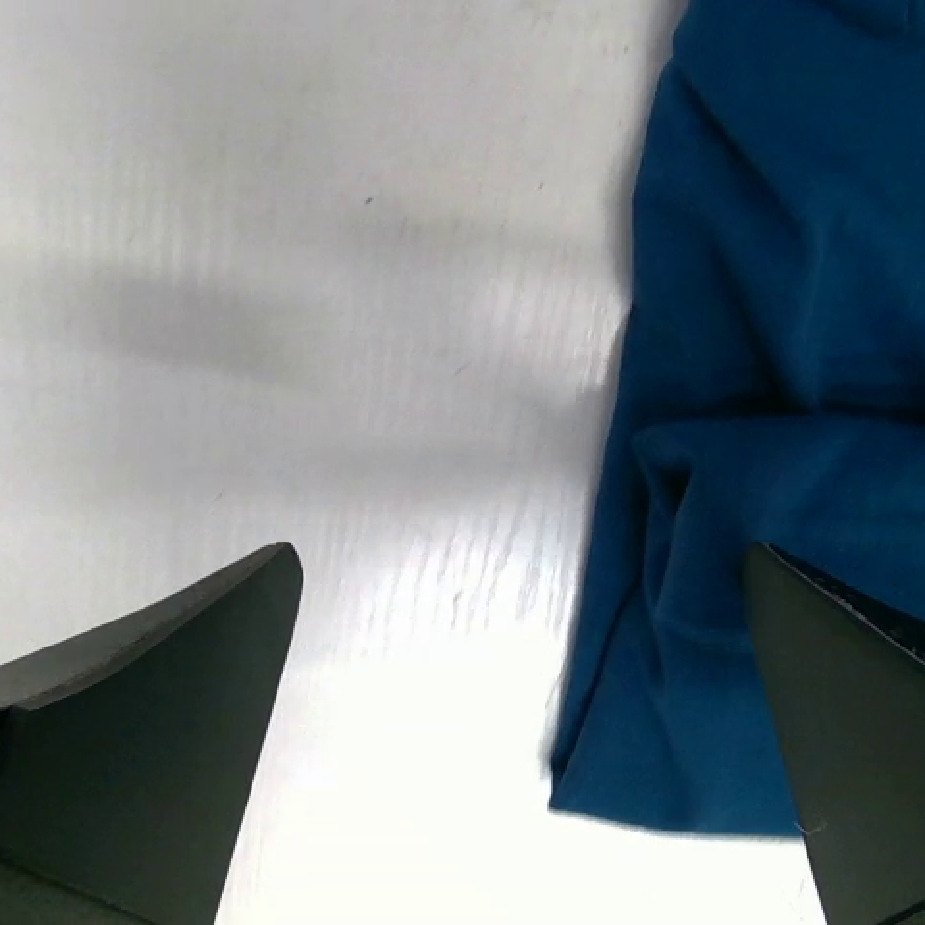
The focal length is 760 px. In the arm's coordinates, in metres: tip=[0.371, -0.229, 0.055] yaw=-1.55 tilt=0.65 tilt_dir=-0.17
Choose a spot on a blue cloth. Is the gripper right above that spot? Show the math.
Blue cloth: at (879, 365)
Spot straight below the gripper: (496, 501)
Offset right in the picture ~ 0.088 m
Offset up in the picture ~ 0.034 m
Picture right, in the arm's axes = (cos(yaw), sin(yaw)) = (cos(-1.55), sin(-1.55)) = (0.021, -1.000)
Picture up, in the arm's axes = (-sin(yaw), cos(yaw)) = (1.000, 0.021)
Move = offset right * picture right + offset up * picture up = 0.088 * (0.021, -1.000) + 0.034 * (1.000, 0.021) = (0.036, -0.087) m
Goal = tip + move = (0.371, -0.229) + (0.036, -0.087) = (0.407, -0.316) m
Distance to move = sqrt(0.036**2 + (-0.087)**2) = 0.094 m
Lined up (within 0.02 m)? 0.094 >= 0.02, so no
